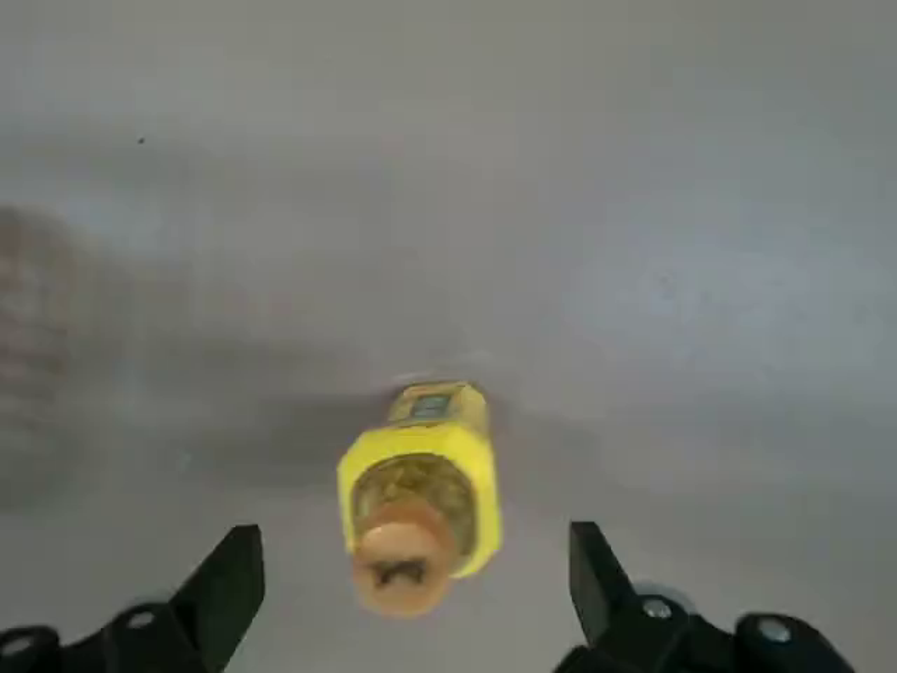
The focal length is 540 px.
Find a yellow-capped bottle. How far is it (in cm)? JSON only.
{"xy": [418, 494], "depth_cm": 19.7}
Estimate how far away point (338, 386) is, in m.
0.370
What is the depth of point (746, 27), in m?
0.354
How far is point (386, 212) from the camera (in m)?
0.365
